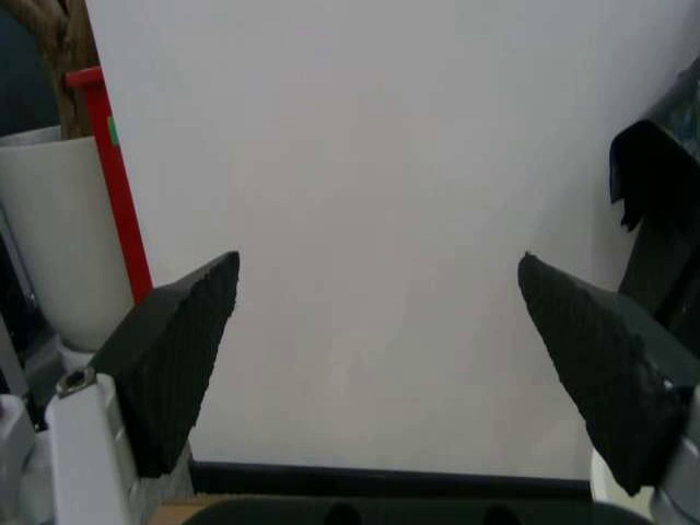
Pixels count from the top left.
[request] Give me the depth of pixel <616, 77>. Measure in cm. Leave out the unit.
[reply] 41.4
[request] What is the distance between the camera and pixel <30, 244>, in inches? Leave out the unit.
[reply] 30.7
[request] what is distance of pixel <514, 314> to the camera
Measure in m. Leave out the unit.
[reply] 0.514
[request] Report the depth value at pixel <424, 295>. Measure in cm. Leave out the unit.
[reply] 52.2
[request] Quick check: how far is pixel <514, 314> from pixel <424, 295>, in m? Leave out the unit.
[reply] 0.131
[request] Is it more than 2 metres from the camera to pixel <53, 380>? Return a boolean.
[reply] False
